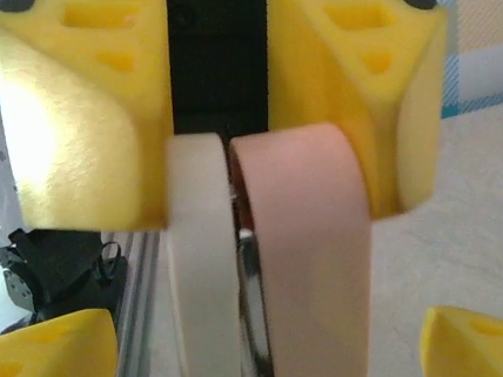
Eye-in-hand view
Question: The mini stapler at pixel (294,251) closer than 1 inch to the fingertips?
Answer: no

